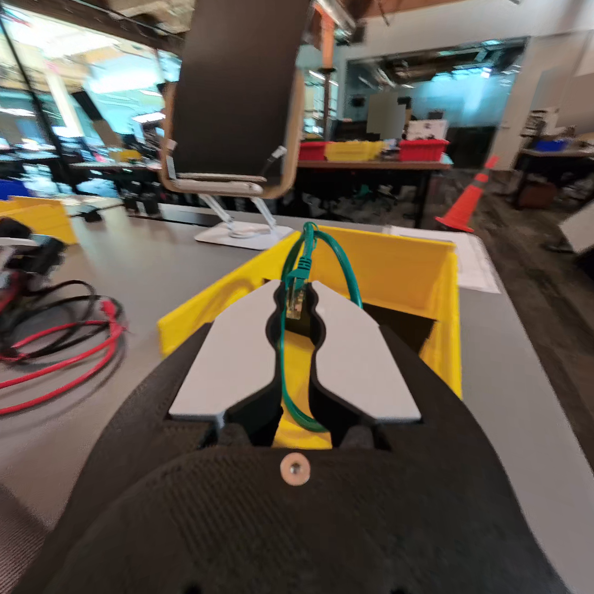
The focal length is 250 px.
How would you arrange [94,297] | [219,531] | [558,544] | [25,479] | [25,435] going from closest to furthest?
[219,531]
[558,544]
[25,479]
[25,435]
[94,297]

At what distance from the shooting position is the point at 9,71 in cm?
426.7

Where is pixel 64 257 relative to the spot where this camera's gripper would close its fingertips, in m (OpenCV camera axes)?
(-0.534, -0.084, 0.428)

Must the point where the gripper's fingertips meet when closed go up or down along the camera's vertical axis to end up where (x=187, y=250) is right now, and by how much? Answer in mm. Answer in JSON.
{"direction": "up", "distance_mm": 105}

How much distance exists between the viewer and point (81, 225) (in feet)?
2.529

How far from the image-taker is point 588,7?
4.279 meters

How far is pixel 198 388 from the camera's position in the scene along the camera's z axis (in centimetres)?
7.1

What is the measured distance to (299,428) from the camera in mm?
223

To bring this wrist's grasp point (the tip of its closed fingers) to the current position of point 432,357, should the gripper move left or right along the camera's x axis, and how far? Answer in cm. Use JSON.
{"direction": "right", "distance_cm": 11.2}

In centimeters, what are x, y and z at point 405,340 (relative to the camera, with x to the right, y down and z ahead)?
(11.2, 4.5, 25.7)

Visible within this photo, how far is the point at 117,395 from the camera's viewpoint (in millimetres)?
263

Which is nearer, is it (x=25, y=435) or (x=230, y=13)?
(x=25, y=435)

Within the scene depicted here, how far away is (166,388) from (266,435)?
0.548 ft

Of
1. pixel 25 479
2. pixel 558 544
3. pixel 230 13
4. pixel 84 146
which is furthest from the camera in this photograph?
pixel 84 146

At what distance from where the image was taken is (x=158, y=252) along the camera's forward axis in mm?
588

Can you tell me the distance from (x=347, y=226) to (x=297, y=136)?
30.0cm

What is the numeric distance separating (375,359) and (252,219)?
76.7 cm

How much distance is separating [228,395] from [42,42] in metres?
7.735

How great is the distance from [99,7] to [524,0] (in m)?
7.777

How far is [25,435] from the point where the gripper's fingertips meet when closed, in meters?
0.296

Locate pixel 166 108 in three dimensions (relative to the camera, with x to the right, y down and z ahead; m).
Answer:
(-0.292, -0.420, 0.556)

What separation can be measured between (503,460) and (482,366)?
0.345 ft

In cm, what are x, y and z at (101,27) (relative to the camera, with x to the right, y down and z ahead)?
(-381.7, -527.0, 487.6)

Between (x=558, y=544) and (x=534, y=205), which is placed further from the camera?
(x=534, y=205)

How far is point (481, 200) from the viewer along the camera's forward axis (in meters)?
3.840

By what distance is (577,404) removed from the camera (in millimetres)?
993

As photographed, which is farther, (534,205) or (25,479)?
(534,205)
